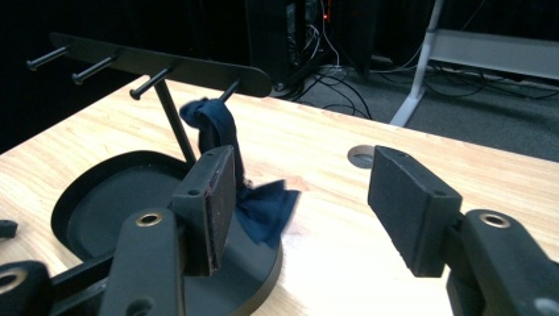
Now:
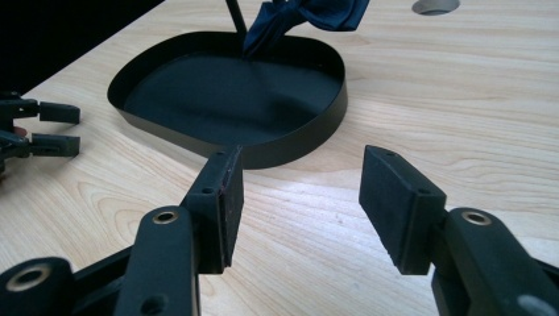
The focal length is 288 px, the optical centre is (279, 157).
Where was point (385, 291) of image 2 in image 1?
out of view
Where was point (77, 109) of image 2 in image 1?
[14, 225]
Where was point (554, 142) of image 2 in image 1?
out of view
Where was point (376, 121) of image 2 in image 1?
[303, 289]
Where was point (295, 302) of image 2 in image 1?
out of view
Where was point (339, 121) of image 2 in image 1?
[271, 287]
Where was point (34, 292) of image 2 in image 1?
on the gripper
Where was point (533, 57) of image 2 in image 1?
hidden
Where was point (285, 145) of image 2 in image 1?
out of view
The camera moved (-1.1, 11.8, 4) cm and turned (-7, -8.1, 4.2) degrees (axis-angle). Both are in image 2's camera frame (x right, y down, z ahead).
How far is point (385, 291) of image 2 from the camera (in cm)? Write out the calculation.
Match in image 1: out of view, so can't triangulate
Estimated depth ~ 15.6 cm
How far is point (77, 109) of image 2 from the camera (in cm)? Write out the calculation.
Match in image 1: (14, 225)
Lens distortion: small
Without the rotation = (14, 225) rotated by (7, 8.1, -4.2) degrees = (89, 199)
Parallax in y = 199 - 109 = 90 px
Pixels from centre = 199 - 157 = 42 px
Depth = (focal length * move down - pixels from centre * move ahead) / parallax = (288 * 11.8 - 42 * 4) / 90 = (3398.4 - 168) / 90 = 3230.4 / 90 = 35.9 cm
